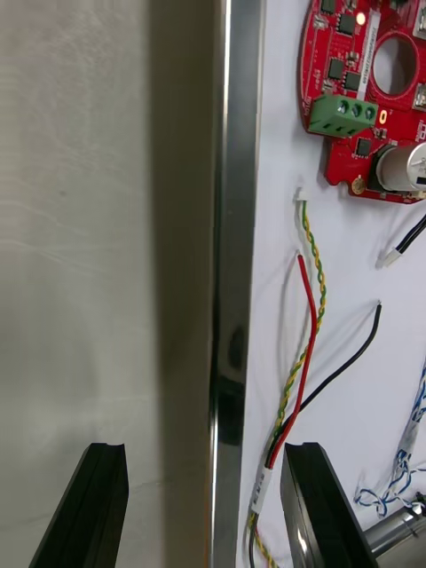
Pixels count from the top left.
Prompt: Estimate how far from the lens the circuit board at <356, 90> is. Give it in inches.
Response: Approximately 4.8in

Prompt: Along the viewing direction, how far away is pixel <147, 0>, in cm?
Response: Approximately 9.3cm

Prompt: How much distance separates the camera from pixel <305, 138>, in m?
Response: Approximately 0.125m

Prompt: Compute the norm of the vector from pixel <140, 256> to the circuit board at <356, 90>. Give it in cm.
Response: Approximately 9.5cm

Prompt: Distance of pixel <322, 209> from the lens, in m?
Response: Approximately 0.137m

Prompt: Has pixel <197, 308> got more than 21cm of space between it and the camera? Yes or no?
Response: No

